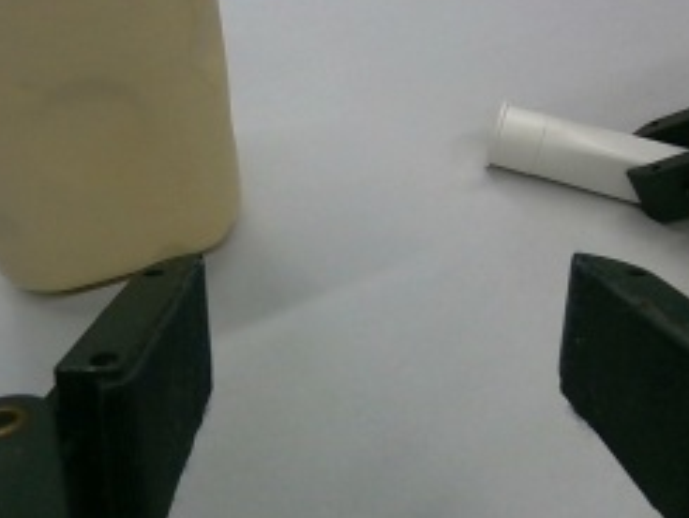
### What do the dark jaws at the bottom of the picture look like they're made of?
They look like they're made of hard black plastic.

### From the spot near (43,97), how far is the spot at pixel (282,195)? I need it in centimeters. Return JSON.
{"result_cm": 10.7}

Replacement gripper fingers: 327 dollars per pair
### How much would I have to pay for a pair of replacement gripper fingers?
A pair of replacement gripper fingers costs 327 dollars.

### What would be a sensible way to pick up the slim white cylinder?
Grip it gently across its sides

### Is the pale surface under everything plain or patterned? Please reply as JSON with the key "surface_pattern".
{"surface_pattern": "plain"}

